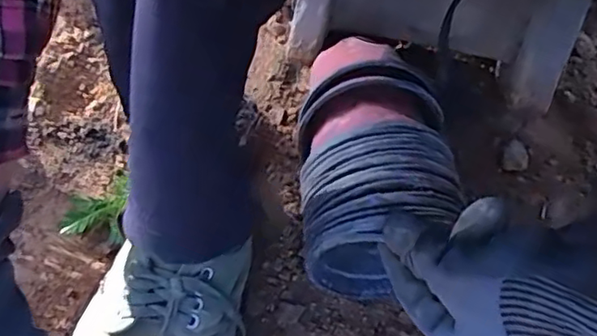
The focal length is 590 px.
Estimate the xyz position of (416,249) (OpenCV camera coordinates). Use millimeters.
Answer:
(61, 42, 304)

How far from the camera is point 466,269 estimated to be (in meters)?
0.273

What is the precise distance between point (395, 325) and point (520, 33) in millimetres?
253

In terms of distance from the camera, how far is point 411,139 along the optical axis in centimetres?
35.8

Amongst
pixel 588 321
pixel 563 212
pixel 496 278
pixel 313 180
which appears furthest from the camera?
pixel 563 212

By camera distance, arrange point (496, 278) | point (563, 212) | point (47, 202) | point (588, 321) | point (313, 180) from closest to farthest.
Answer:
point (588, 321) < point (496, 278) < point (313, 180) < point (47, 202) < point (563, 212)

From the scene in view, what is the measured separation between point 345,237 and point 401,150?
0.064 metres

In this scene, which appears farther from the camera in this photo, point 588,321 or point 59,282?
point 59,282

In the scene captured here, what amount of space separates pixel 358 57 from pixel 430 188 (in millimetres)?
139

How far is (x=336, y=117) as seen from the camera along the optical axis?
39.1 centimetres

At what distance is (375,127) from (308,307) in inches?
5.11

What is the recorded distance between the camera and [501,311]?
261 mm

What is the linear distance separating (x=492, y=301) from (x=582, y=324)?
37 mm

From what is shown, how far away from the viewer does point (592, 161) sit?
488 millimetres

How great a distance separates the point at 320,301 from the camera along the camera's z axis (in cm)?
40.1

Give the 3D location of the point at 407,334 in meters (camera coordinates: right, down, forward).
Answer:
(0.071, 0.109, 0.383)

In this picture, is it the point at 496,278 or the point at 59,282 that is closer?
the point at 496,278

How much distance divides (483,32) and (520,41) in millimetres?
33

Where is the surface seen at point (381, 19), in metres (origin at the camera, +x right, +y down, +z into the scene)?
(0.067, -0.119, 0.472)

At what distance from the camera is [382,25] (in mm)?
473

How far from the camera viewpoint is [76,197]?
16.86 inches

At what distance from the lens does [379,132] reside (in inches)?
14.20
